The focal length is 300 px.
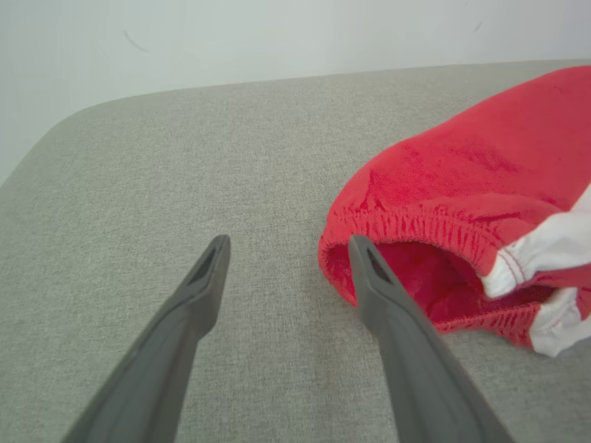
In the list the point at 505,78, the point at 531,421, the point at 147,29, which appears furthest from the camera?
the point at 147,29

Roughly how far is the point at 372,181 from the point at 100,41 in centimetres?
52.3

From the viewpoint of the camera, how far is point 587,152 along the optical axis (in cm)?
16.7

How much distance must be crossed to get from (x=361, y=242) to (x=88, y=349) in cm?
15.3

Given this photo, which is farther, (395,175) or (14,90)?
(14,90)

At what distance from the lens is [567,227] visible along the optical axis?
0.115 m

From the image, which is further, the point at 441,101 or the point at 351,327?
the point at 441,101

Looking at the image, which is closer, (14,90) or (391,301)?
(391,301)

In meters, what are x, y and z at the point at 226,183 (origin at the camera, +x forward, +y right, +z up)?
(0.218, -0.051, 0.028)

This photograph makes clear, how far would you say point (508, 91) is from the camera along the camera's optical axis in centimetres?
18.1

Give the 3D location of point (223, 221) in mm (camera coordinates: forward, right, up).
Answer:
(196, -47, 0)

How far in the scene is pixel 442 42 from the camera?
491 mm

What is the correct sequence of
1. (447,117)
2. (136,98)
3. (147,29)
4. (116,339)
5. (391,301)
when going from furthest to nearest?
(147,29), (136,98), (447,117), (116,339), (391,301)

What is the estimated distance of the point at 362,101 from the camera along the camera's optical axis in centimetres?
28.8

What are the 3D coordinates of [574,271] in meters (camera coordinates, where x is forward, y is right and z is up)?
(0.120, 0.111, -0.020)

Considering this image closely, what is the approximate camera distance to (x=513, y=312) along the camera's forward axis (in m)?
0.126

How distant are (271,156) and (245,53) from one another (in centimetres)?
33.0

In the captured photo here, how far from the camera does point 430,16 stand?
0.461 metres

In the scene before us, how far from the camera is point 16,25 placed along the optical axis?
16.03 inches

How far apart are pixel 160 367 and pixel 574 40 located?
0.766 meters

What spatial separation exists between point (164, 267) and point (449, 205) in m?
0.154

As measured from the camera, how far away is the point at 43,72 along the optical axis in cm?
46.1

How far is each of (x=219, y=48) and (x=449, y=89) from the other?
35.1 centimetres
